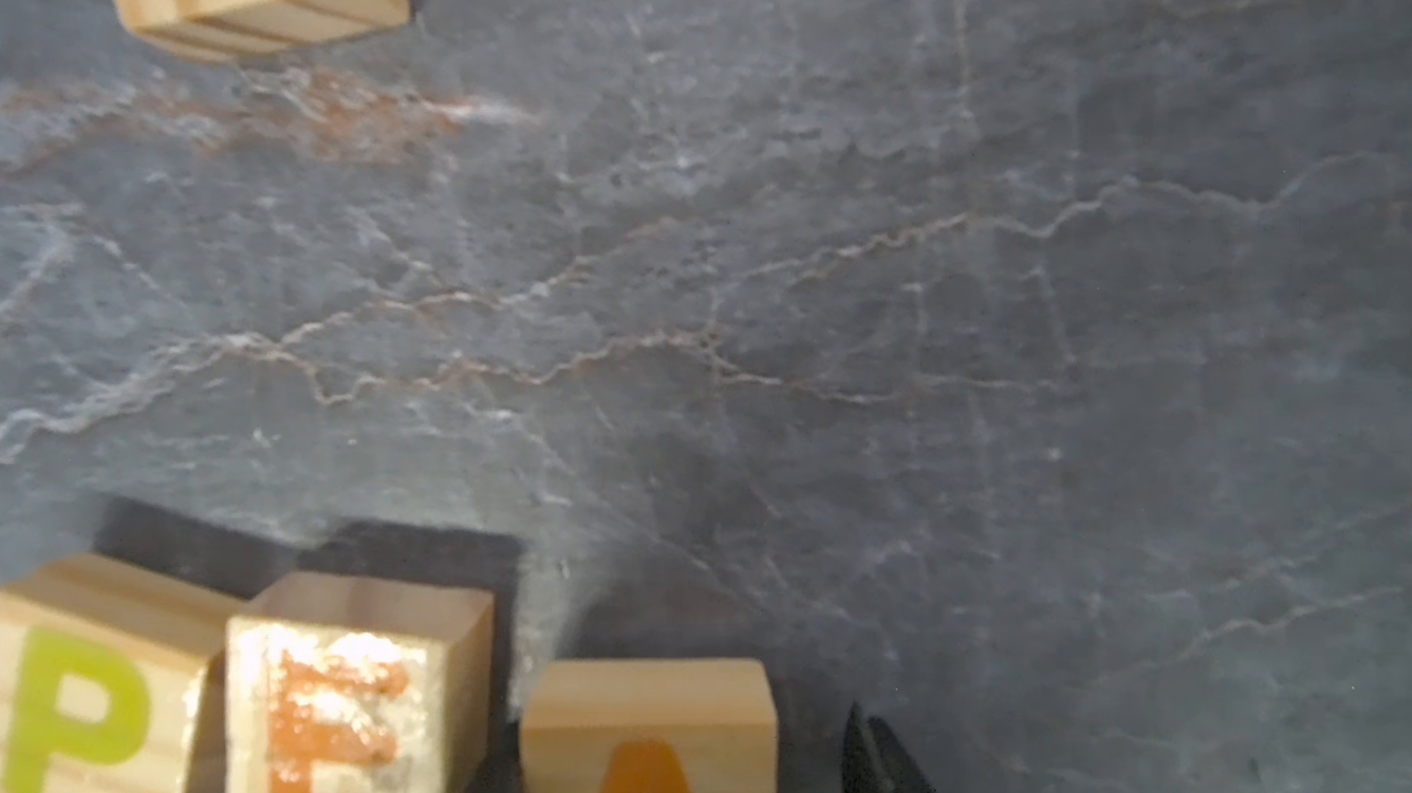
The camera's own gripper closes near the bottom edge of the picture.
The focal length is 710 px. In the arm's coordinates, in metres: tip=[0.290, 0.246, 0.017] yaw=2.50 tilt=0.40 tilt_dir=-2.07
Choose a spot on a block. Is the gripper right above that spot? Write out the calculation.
Block: pixel (644, 739)
Going straight down, the gripper lands at: (688, 768)
Offset right in the image ≈ -0.004 m
Offset up in the image ≈ 0.013 m
Image right, in the arm's axes = (cos(yaw), sin(yaw)) = (cos(2.50), sin(2.50)) = (-0.801, 0.598)
Image up, in the arm's axes = (-sin(yaw), cos(yaw)) = (-0.598, -0.801)
Move = offset right × image right + offset up × image up = -0.004 × (-0.801, 0.598) + 0.013 × (-0.598, -0.801) = (-0.005, -0.013) m
Goal = tip + move = (0.290, 0.246) + (-0.005, -0.013) = (0.285, 0.233) m
Distance to move = √((-0.005)² + (-0.013)²) = 0.014 m
Lined up (within 0.02 m)? 0.014 < 0.02, so yes
